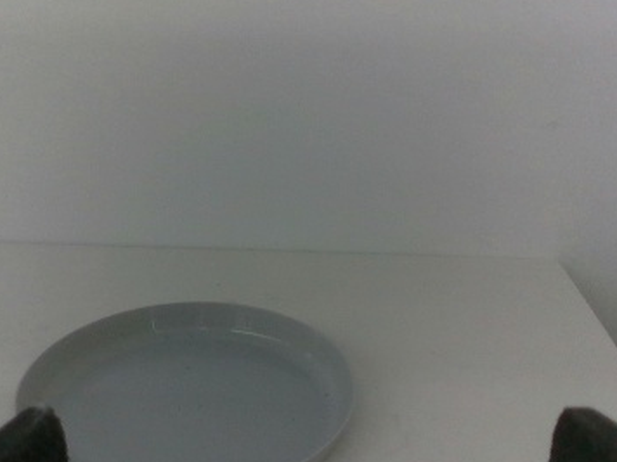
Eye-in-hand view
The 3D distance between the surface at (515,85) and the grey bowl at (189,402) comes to thirty-five centimetres.
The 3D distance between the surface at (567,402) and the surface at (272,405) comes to eighteen centimetres.
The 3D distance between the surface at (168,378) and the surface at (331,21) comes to twenty-nine centimetres.
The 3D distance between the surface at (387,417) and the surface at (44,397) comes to twenty centimetres.
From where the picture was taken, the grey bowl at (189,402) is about forty-four centimetres away.
